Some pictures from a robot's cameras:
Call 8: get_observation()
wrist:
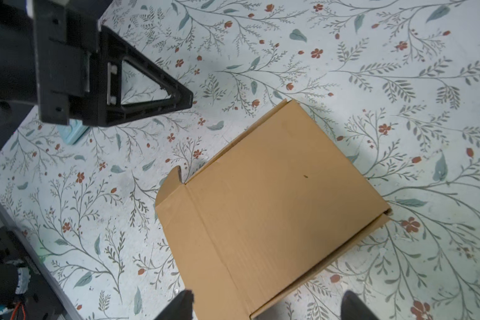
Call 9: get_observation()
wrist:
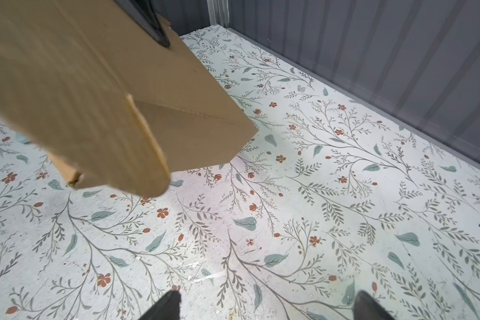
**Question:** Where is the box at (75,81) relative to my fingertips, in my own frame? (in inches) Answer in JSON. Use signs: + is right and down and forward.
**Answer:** {"right_in": -2.5, "down_in": -3.4, "forward_in": 0.5}

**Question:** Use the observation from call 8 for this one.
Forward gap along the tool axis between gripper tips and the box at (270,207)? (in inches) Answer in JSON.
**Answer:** {"answer_in": 4.5}

